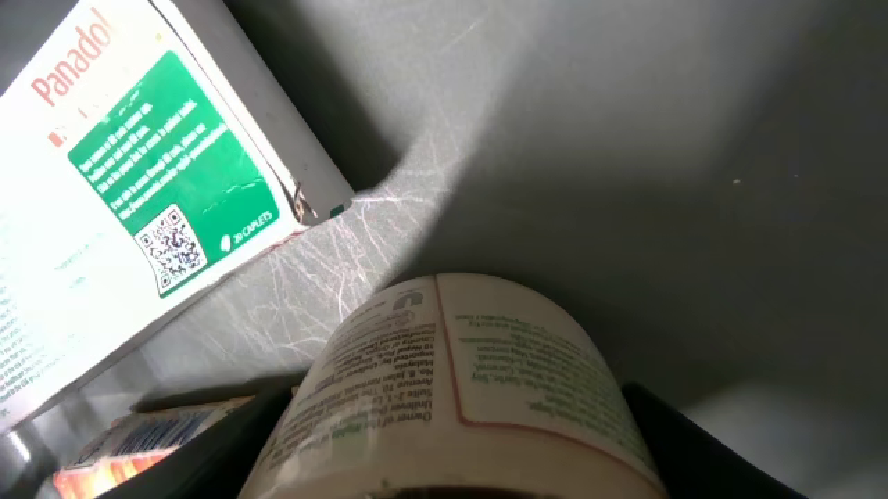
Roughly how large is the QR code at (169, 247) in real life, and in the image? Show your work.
True size ≈ 1.3 cm
Endpoints: (155, 219), (185, 279)
Apparent size = √((185 - 155)² + (279 - 219)²) = 67 px
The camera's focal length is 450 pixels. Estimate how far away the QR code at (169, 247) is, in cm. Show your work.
Distance from the camera = focal length · true size / apparent size = 450 · 1.3 / 67 = 8.7 cm
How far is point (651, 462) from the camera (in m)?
0.069
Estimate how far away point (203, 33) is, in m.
0.075
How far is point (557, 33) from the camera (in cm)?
8.3
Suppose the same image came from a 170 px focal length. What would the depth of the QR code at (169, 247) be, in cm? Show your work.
Distance from the camera = focal length · true size / apparent size = 170 · 1.3 / 67 = 3.3 cm
